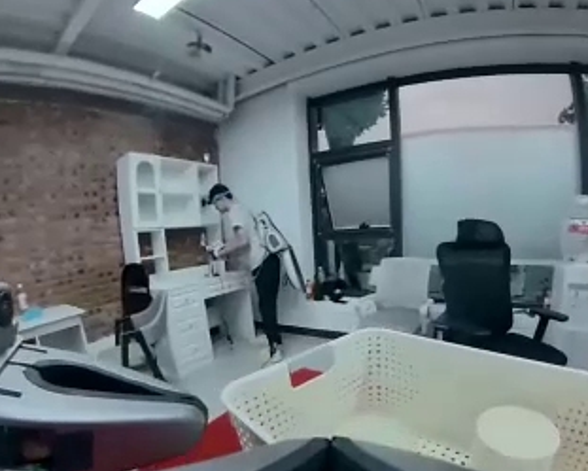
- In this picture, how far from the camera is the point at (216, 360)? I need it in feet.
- Around 8.1 ft
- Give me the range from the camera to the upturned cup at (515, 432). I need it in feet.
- Around 0.6 ft
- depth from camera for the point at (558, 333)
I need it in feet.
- Around 4.3 ft
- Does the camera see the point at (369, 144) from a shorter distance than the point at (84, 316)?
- Nope
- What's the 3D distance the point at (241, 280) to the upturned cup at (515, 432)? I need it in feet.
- Around 9.3 ft
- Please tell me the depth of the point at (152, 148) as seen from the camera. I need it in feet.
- Around 9.4 ft
